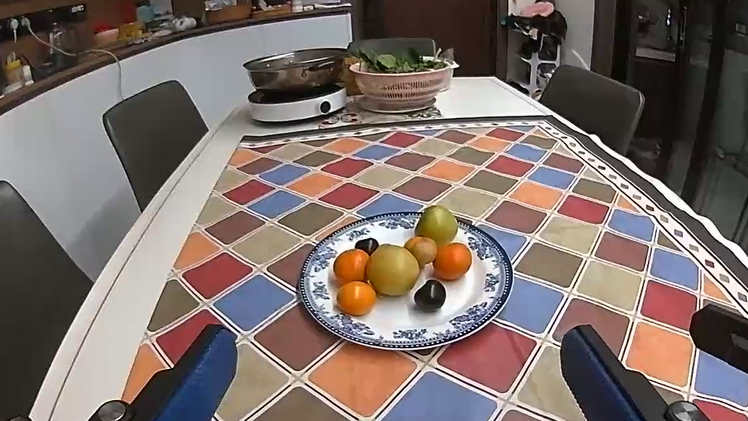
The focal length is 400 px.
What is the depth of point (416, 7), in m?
2.295
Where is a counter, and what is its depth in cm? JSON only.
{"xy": [98, 333], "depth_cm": 33.6}
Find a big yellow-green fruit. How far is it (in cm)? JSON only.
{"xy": [394, 269], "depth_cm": 37.2}
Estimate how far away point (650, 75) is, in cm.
184.6
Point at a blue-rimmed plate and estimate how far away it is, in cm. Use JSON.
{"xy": [485, 313], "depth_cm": 35.2}
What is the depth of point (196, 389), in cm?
8.5
